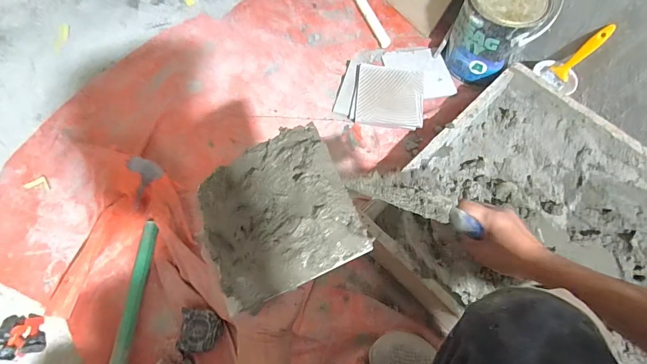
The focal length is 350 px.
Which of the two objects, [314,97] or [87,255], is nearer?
[87,255]

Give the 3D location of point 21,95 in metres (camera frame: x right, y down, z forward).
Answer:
(-0.718, -0.207, 0.843)

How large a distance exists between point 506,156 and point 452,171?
12.5cm

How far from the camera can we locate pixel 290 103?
825 mm

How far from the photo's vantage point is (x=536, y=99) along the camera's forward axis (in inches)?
29.97

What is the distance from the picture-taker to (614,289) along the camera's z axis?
1.203ft

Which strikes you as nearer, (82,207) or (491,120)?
(82,207)

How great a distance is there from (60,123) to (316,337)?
72.8 cm

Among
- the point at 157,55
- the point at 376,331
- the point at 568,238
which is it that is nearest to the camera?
the point at 376,331

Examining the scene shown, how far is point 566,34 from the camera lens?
74.9cm

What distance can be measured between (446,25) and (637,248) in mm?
612

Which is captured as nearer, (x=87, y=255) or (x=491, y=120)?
(x=87, y=255)

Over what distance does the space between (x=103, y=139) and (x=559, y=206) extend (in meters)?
0.95

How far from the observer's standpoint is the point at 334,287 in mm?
668

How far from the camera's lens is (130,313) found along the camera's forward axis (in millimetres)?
612

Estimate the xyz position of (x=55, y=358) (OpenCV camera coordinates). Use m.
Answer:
(-0.466, 0.307, 0.618)

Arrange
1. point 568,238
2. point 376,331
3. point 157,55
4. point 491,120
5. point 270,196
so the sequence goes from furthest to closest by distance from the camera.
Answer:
point 157,55 → point 491,120 → point 568,238 → point 376,331 → point 270,196

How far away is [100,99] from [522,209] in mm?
945

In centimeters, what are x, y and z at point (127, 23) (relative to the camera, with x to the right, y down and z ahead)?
(-51.0, -41.3, 92.3)

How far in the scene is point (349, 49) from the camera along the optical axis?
0.88m

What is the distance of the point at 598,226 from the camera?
674mm

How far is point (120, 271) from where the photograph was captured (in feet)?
2.24

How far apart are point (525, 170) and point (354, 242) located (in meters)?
0.58
